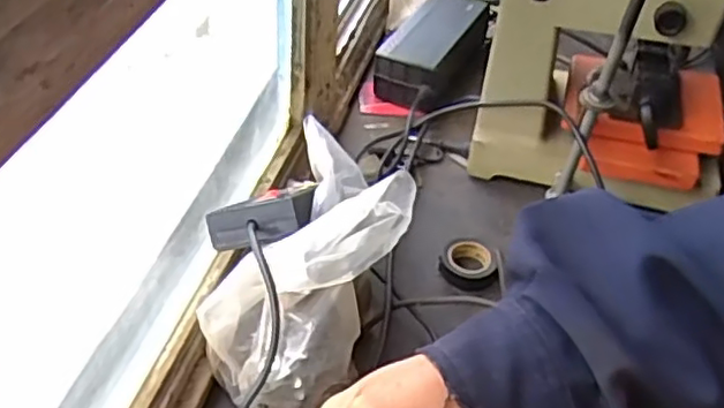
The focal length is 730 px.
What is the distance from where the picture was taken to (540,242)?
1.107 feet

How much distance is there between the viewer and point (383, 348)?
0.546 metres

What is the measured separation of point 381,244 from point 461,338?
136 millimetres

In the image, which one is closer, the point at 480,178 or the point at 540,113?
the point at 540,113

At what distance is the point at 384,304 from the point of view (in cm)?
56.6

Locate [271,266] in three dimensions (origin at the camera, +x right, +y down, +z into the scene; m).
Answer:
(-0.057, 0.040, 0.457)

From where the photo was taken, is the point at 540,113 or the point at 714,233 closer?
the point at 714,233

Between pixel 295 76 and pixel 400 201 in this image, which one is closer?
pixel 400 201

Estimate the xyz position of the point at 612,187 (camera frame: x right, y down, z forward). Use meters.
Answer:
(0.218, -0.015, 0.638)

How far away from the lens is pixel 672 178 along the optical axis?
600 mm

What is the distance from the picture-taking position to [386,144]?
2.286 ft

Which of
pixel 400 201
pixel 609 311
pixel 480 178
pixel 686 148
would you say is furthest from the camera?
pixel 480 178

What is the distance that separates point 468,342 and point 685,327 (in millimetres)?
90

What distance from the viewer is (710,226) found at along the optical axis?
0.329 meters

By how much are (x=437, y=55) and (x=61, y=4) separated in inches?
19.44

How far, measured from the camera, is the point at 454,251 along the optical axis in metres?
0.616

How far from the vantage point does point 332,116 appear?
71.8 cm

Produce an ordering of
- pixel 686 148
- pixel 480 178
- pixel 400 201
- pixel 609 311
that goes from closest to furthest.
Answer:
pixel 609 311 → pixel 400 201 → pixel 686 148 → pixel 480 178

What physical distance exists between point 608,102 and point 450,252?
171 mm

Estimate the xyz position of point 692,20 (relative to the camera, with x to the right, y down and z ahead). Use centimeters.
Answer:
(24.0, -13.3, 53.4)

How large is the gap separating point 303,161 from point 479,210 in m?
0.163

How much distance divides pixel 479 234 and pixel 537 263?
0.998 feet

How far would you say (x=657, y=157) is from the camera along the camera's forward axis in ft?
1.976
